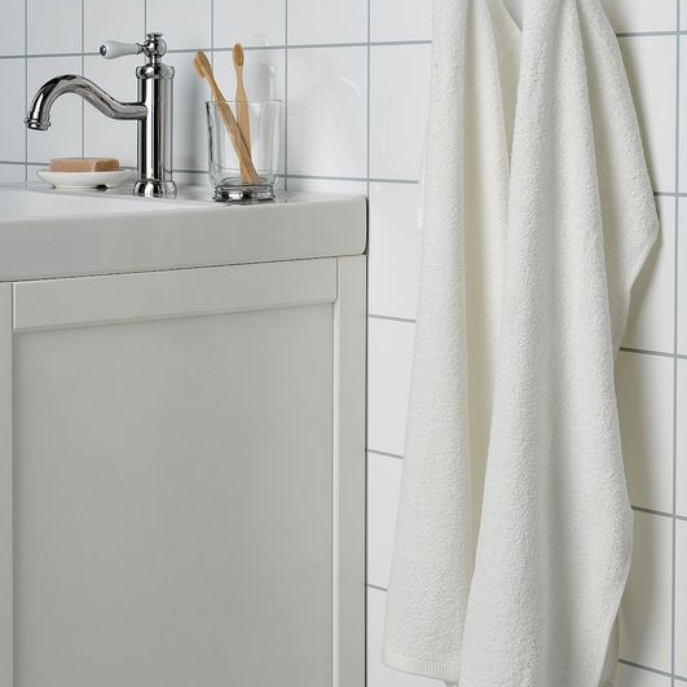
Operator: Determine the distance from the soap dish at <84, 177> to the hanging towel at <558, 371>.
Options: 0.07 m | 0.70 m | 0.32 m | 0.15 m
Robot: 0.70 m
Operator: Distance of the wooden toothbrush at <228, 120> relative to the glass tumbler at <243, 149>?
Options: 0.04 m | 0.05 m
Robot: 0.04 m
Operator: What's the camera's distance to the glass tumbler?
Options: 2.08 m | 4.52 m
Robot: 2.08 m
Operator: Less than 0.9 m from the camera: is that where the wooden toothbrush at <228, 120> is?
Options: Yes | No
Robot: No
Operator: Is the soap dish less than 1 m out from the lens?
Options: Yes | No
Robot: No
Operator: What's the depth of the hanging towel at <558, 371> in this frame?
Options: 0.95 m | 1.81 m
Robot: 1.81 m
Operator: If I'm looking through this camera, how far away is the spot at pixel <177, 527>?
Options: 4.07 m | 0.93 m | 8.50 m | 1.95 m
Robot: 1.95 m
